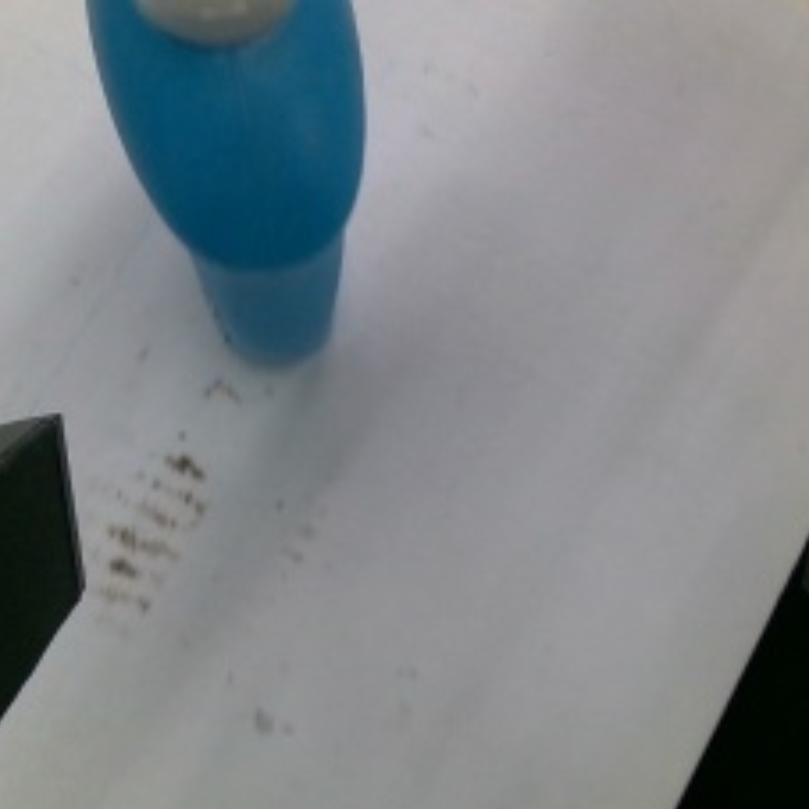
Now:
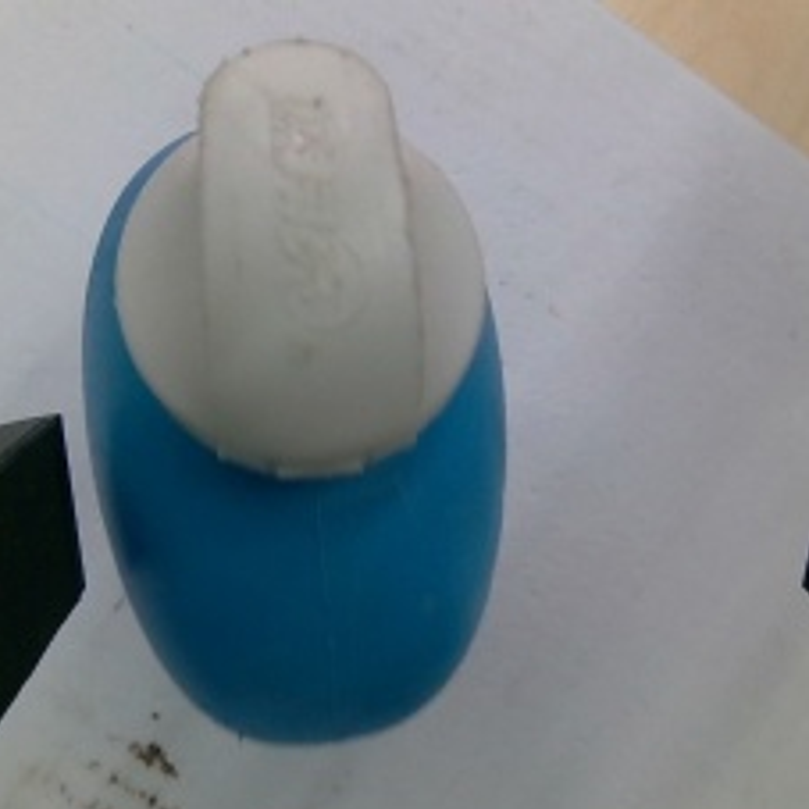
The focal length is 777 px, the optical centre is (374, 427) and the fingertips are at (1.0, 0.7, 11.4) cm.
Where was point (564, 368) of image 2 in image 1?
[486, 136]
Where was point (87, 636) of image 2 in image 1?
[123, 379]
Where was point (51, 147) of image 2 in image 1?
out of view
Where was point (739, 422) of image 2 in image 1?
[638, 169]
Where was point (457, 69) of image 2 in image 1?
out of view
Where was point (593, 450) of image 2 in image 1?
[515, 202]
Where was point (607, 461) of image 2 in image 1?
[528, 210]
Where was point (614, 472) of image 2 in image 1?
[534, 218]
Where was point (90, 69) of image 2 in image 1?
out of view
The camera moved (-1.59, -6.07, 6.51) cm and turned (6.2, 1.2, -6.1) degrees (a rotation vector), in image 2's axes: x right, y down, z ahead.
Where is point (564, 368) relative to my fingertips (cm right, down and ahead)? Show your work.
Same point in image 1: (486, 136)
Lens distortion: small
Corrected for the turn = (486, 136) rotated by (-6.2, -1.2, 6.1) degrees = (491, 241)
Disparity in y = 241 - 368 = -127 px
Pixels from centre = 241 - 427 = -186 px
Depth = (focal length · move down - pixels from centre · move ahead) / disparity = (777 · (-6.07) - (-186) · 6.51) / (-127) = (-4716.39 - (-1210.86)) / (-127) = -3505.53 / (-127) = 27.6 cm
Right of the camera = (x - centre x) · depth / focal length = (564 - 374) · 27.6 / 777 = 6.7 cm
Down from the camera = (y - centre y) · depth / focal length = (368 - 427) · 27.6 / 777 = -2.1 cm
Offset = (right, down, depth) - fingertips = (6.7, -2.1, 27.6) - (1.0, 0.7, 11.4) = (5.7, -2.8, 16.2) cm
Between the fingers? no
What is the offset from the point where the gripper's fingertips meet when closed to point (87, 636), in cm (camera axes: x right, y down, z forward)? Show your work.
Same point in image 1: (123, 379)
Lens distortion: small
Corrected for the turn = (123, 379) rotated by (-6.2, -1.2, 6.1) degrees = (108, 436)
Disparity in y = 436 - 636 = -200 px
Pixels from centre = 436 - 427 = 9 px
Depth = (focal length · move down - pixels from centre · move ahead) / disparity = (777 · (-6.07) - 9 · 6.51) / (-200) = (-4716.39 - 58.59) / (-200) = -4774.98 / (-200) = 23.9 cm
Right of the camera = (x - centre x) · depth / focal length = (87 - 374) · 23.9 / 777 = -8.8 cm
Down from the camera = (y - centre y) · depth / focal length = (636 - 427) · 23.9 / 777 = 6.4 cm
Offset = (right, down, depth) - fingertips = (-8.8, 6.4, 23.9) - (1.0, 0.7, 11.4) = (-9.8, 5.7, 12.5) cm
Between the fingers? no
